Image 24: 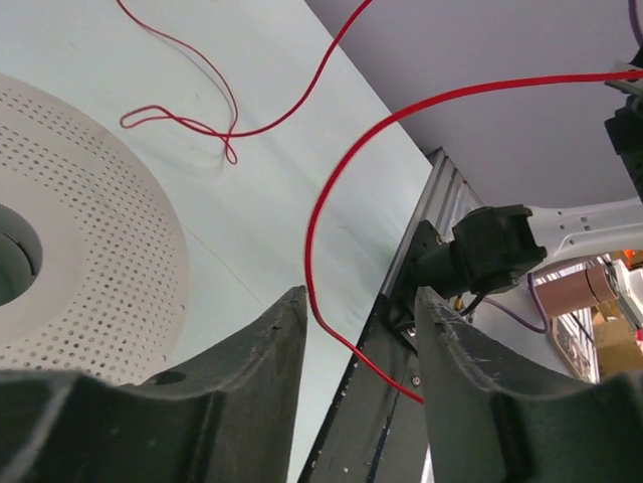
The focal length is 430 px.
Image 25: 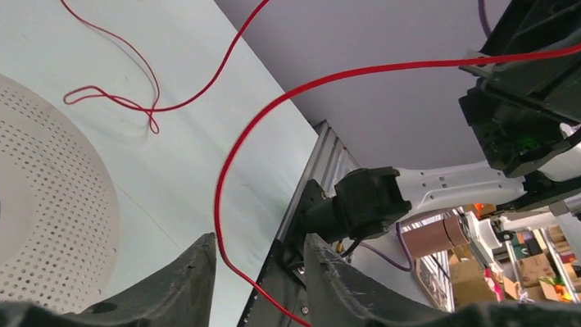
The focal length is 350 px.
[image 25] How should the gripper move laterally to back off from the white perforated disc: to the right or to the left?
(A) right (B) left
(A)

